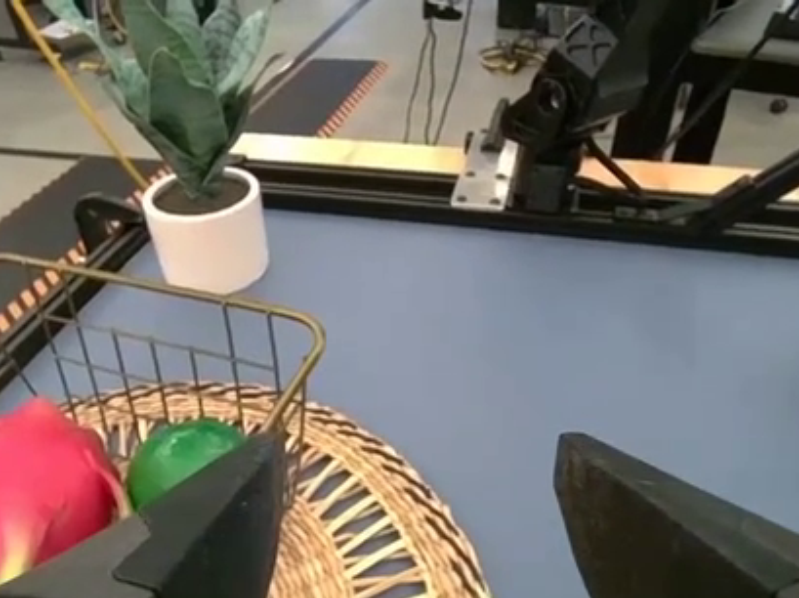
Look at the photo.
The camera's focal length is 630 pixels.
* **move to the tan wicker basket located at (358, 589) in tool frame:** Left 0.5in, down 6.4in, forward 6.4in
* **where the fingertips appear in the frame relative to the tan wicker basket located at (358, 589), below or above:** Above
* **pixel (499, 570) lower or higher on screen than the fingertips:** Lower
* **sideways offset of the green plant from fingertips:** Left 5.1in
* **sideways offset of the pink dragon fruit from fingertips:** Left 6.4in
